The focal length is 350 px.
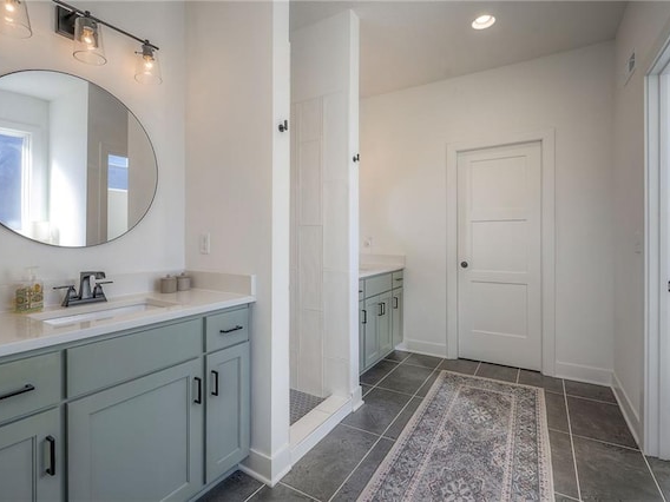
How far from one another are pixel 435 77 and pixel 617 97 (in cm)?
145

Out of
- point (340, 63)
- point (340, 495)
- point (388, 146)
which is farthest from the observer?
point (388, 146)

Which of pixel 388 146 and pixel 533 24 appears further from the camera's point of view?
pixel 388 146

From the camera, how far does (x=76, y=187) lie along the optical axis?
1.60 metres

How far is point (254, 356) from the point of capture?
69.6 inches

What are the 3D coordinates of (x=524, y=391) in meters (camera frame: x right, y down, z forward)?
(1.46, 1.09, 2.76)

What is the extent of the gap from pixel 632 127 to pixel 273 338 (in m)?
2.55

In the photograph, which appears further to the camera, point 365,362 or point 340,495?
point 365,362

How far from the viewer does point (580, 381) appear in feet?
9.68

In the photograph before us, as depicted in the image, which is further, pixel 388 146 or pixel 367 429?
pixel 388 146

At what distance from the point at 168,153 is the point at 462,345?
306cm

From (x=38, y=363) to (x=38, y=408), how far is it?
0.44 ft

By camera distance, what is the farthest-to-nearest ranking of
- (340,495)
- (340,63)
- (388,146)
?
(388,146)
(340,63)
(340,495)

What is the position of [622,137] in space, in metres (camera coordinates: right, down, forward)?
(2.01, -0.80, 2.52)

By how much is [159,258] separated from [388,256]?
2.40m

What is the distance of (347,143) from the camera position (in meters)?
2.44

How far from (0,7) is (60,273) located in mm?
1076

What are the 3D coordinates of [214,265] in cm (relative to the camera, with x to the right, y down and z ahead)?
(-68, 8, 193)

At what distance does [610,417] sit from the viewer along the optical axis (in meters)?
2.37

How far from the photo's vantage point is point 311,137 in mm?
2585

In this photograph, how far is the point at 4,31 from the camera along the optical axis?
1.37 metres

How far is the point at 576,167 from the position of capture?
9.72 feet

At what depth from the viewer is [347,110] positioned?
2438mm
